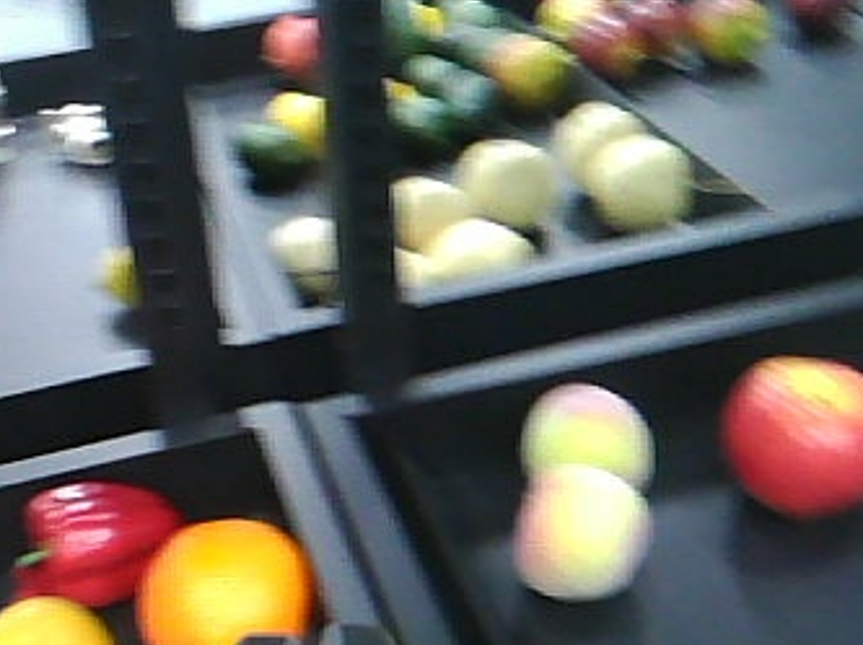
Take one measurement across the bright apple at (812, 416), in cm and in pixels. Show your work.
Physical size ≈ 9.8 cm
Opposite edges: (812, 358), (812, 516)
Apparent size = 516 - 358 = 158 px
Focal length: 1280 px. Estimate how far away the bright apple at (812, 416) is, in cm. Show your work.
Depth = focal length · physical size / apparent size = 1280 · 9.8 / 158 = 79.4 cm
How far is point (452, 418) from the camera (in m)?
0.85
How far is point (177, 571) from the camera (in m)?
0.70
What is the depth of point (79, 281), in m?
1.17
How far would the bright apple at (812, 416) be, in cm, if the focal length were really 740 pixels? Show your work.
Depth = focal length · physical size / apparent size = 740 · 9.8 / 158 = 45.9 cm
